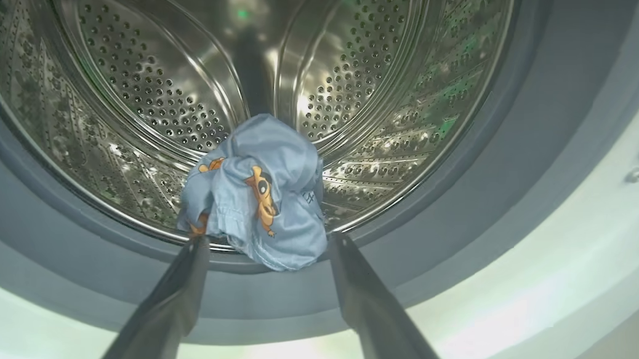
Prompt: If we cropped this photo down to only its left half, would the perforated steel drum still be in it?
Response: yes

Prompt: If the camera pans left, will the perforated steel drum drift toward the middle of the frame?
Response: yes

